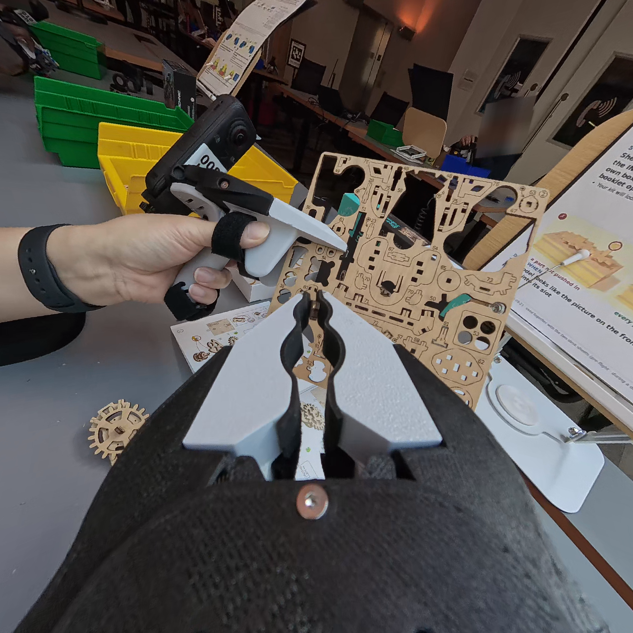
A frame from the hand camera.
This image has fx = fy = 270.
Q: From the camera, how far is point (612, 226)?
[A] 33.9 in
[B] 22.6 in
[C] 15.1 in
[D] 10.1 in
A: D
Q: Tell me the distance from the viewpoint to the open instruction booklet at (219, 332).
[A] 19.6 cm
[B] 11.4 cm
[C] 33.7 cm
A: C
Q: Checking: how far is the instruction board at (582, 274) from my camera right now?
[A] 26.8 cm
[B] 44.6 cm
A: A
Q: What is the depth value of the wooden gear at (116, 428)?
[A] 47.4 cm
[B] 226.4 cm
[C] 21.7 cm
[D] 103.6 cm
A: C
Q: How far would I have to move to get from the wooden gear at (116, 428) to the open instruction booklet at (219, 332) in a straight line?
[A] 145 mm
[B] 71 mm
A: A
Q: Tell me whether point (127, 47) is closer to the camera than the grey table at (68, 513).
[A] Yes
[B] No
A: B
